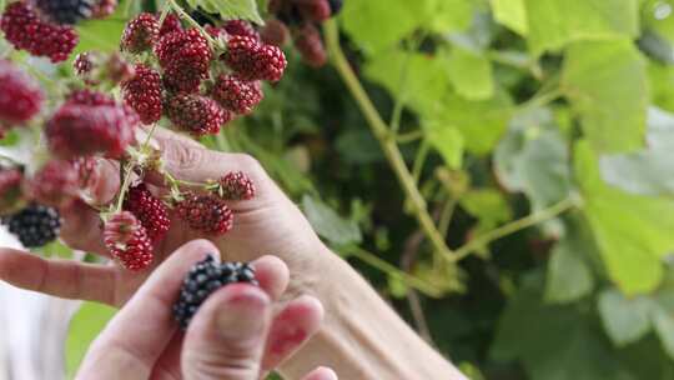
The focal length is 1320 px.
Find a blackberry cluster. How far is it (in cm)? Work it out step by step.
Pixel: (197, 71)
Opposite edges: (80, 64), (282, 74)
Size in pixels = sqrt((282 - 80)^2 + (74 - 64)^2) = 202 px
Actual size: about 6.0 cm
Depth = focal length * actual size / size in pixels = 1320 * 6.0 / 202 = 39.2 cm
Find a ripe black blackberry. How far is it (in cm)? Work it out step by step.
Pixel: (207, 285)
Opposite edges: (174, 309), (244, 263)
Size in pixels = sqrt((244 - 174)^2 + (309 - 263)^2) = 84 px
Actual size: about 2.4 cm
Depth = focal length * actual size / size in pixels = 1320 * 2.4 / 84 = 37.7 cm
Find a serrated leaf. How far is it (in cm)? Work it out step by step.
Pixel: (625, 228)
Opposite edges: (578, 143), (657, 285)
Size in pixels = sqrt((657 - 578)^2 + (285 - 143)^2) = 162 px
Actual size: about 10.3 cm
Depth = focal length * actual size / size in pixels = 1320 * 10.3 / 162 = 83.9 cm
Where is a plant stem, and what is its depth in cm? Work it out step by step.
Pixel: (385, 140)
Opposite edges: (325, 25), (447, 255)
Size in pixels = sqrt((447 - 325)^2 + (255 - 25)^2) = 260 px
Actual size: about 15.3 cm
Depth = focal length * actual size / size in pixels = 1320 * 15.3 / 260 = 77.7 cm
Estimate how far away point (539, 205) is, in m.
0.84
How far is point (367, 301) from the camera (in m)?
0.57
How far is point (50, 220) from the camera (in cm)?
33.8
